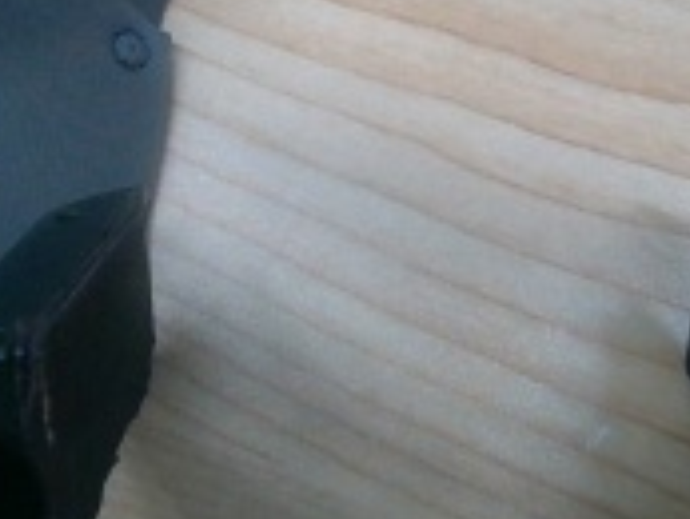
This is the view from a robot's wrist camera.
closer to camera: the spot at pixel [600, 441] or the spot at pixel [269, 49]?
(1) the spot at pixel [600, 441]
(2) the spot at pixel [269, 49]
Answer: (1) the spot at pixel [600, 441]
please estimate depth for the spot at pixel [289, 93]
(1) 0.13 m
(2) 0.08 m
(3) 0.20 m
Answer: (1) 0.13 m
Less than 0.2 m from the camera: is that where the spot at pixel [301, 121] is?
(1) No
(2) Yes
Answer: (2) Yes
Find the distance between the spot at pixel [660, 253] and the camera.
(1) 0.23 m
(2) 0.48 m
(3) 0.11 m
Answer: (3) 0.11 m
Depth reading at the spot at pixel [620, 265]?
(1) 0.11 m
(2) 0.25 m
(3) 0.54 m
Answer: (1) 0.11 m
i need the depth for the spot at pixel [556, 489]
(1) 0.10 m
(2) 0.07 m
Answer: (1) 0.10 m
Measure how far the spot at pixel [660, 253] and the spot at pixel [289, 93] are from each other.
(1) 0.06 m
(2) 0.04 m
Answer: (1) 0.06 m
